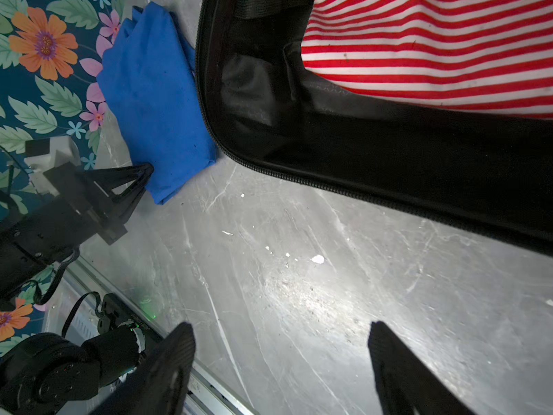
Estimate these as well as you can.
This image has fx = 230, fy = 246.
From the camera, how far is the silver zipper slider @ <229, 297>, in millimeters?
I don't see the silver zipper slider anywhere in the frame.
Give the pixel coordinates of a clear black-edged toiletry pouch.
I can't answer that: there isn't a clear black-edged toiletry pouch in the photo.
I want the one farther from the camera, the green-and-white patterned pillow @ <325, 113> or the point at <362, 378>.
I don't see any green-and-white patterned pillow in this image.
